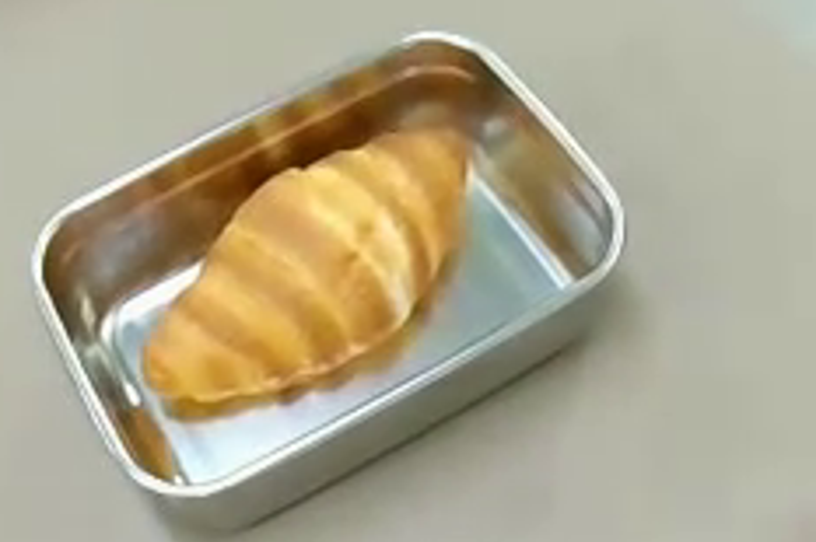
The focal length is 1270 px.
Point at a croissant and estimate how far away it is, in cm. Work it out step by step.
Pixel: (323, 260)
Edge pixels: (182, 405), (454, 133)
Size in pixels = √((454 - 182)² + (405 - 133)²) = 385 px
Actual size ≈ 14.3 cm
Depth = focal length × actual size / size in pixels = 1270 × 14.3 / 385 = 47.2 cm
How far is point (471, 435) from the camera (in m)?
0.431
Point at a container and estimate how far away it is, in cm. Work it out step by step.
Pixel: (124, 250)
Edge pixels: (253, 113), (419, 433)
Size in pixels = √((419 - 253)² + (433 - 113)²) = 360 px
Actual size ≈ 12.9 cm
Depth = focal length × actual size / size in pixels = 1270 × 12.9 / 360 = 45.5 cm
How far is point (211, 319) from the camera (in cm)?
44.2
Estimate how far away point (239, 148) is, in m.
0.458
